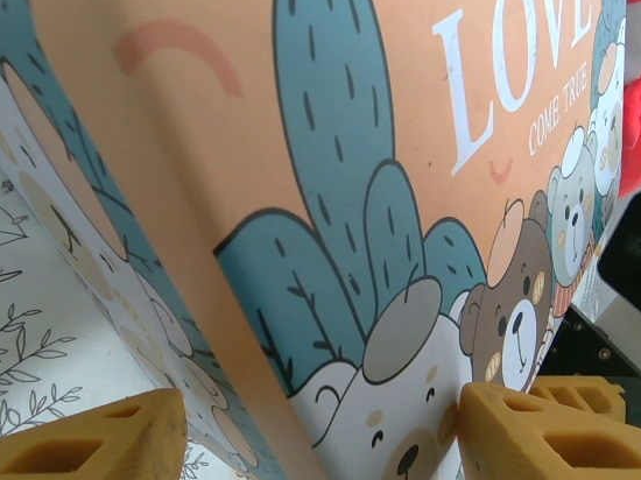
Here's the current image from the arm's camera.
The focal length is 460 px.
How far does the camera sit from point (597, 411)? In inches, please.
5.9 inches
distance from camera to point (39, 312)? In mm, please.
99 millimeters
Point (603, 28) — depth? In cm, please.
13.3 centimeters
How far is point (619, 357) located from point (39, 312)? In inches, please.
7.7 inches
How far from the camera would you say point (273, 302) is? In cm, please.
5.2 centimeters
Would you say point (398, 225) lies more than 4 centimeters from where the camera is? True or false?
true
